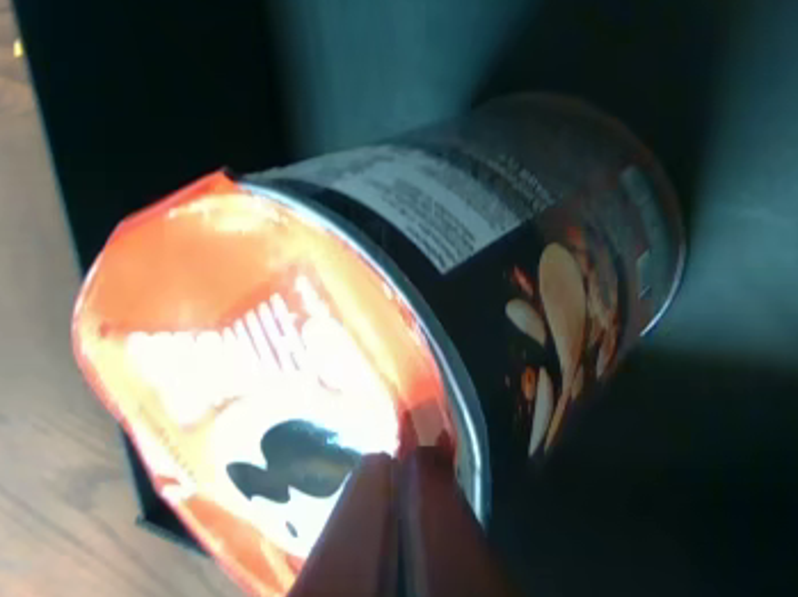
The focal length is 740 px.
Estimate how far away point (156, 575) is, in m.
0.386
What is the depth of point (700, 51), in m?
0.153
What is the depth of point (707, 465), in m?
0.177
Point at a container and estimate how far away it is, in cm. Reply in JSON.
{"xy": [389, 296], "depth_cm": 9.1}
